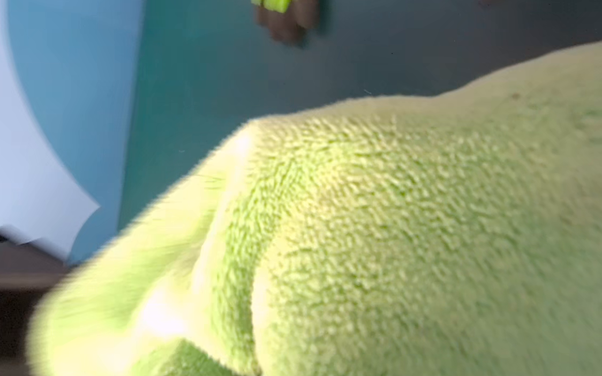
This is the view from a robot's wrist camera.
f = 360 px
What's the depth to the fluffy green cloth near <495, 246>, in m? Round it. 0.07 m
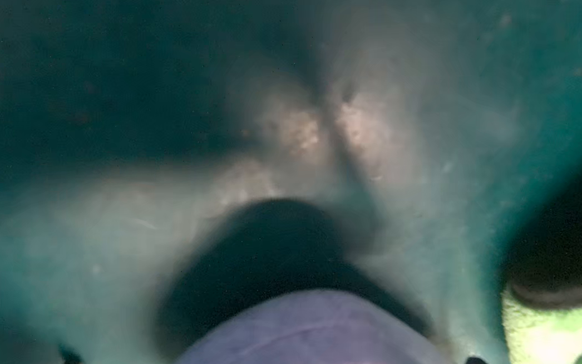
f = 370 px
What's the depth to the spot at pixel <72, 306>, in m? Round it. 0.08 m
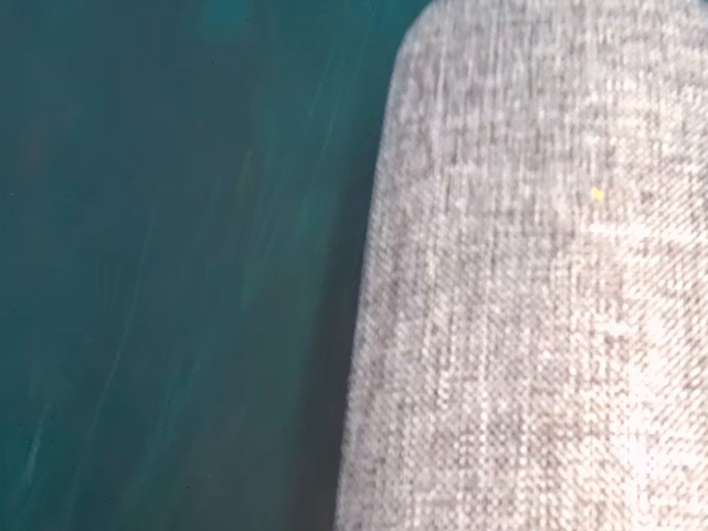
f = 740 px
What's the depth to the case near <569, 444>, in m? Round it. 0.07 m
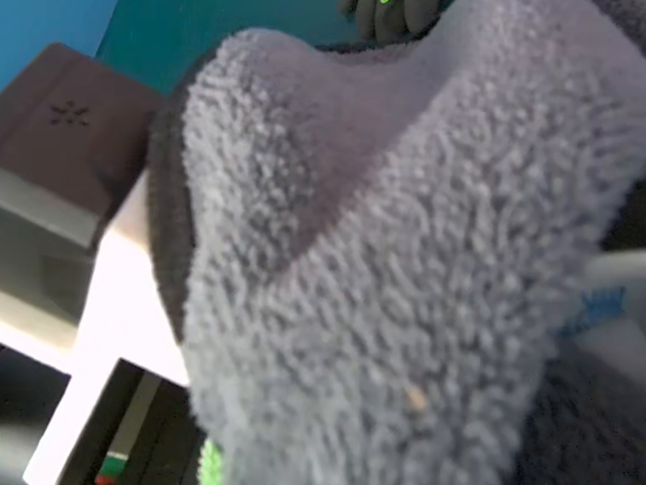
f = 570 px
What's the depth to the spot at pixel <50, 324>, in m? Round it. 0.10 m
